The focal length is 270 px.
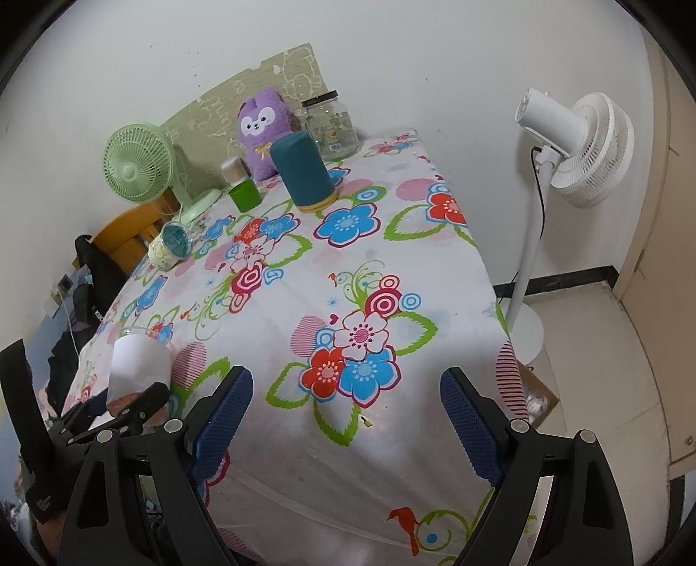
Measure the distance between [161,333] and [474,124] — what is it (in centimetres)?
76.0

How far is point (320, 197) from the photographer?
0.34 meters

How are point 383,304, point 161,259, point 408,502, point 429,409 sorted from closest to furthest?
1. point 408,502
2. point 429,409
3. point 383,304
4. point 161,259

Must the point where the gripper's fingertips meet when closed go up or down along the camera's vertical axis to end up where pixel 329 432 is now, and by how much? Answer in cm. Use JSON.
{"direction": "down", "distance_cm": 4.6}

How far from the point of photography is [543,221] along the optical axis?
50.3 centimetres

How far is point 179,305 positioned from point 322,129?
15.69 inches

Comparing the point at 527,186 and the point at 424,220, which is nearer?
the point at 424,220

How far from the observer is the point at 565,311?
2.636 ft

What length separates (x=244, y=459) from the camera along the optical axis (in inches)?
5.91

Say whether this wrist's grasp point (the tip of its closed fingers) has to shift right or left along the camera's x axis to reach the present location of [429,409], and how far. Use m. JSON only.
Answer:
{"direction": "right", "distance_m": 0.048}

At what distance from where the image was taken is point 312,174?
1.037 feet

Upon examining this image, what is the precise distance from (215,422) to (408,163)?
0.42 meters

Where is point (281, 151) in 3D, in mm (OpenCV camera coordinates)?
(-80, -182, 291)

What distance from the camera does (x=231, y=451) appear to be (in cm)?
15.7

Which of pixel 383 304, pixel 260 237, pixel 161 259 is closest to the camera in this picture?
pixel 383 304

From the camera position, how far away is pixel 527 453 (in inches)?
2.11

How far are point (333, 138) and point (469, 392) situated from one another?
1.638ft

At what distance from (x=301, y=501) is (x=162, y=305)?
0.34 meters

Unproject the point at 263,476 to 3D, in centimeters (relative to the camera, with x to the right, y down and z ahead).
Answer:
(-5.3, 11.5, 13.9)

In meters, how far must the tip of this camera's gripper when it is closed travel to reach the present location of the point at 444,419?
0.06

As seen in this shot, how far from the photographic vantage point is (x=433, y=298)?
0.633ft

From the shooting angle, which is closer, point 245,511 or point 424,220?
point 245,511

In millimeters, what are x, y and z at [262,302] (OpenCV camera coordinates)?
(-81, 5, 254)

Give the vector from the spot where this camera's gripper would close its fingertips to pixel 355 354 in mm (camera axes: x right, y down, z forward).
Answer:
(6, 2, 54)

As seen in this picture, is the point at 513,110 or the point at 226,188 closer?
the point at 513,110

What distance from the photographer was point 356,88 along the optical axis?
47.4 cm

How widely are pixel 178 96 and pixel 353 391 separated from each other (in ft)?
2.65
